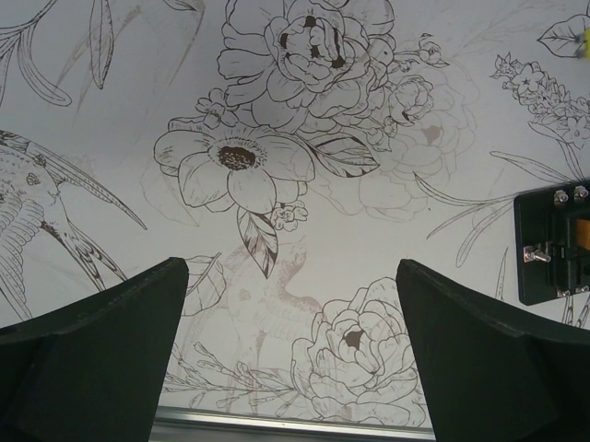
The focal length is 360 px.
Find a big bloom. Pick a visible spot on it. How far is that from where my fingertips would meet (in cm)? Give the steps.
Where the fingertips would meet: at (280, 265), depth: about 15.0 cm
Big bloom: at (254, 168), depth: about 23.1 cm
Forward = object depth - fingertip depth = 23.1 - 15.0 = 8.1 cm
Right of the fingertips: about -2.0 cm
Down from the fingertips: about -5.3 cm
Distance = sqrt(forward^2 + right^2 + down^2) = sqrt(8.1^2 + (-2.0)^2 + (-5.3)^2) = 9.9 cm
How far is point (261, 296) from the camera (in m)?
0.25
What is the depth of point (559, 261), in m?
0.25
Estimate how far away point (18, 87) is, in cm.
20.7
